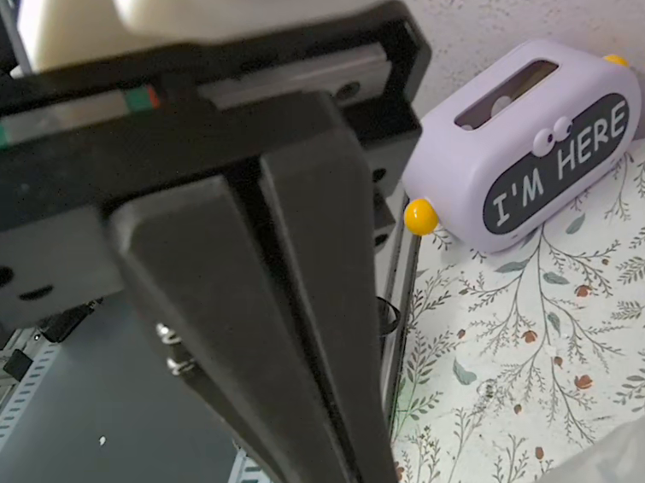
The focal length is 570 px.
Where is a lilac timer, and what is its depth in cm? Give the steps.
Pixel: (525, 136)
Edges: (469, 83), (563, 205)
Size in the image = sqrt((563 - 469)**2 + (205 - 83)**2) = 154 px
Actual size ~ 13.2 cm
Distance from the camera = focal length * actual size / size in the image = 570 * 13.2 / 154 = 48.9 cm
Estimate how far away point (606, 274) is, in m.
0.467
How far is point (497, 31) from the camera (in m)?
0.562
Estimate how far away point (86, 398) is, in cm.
64.4
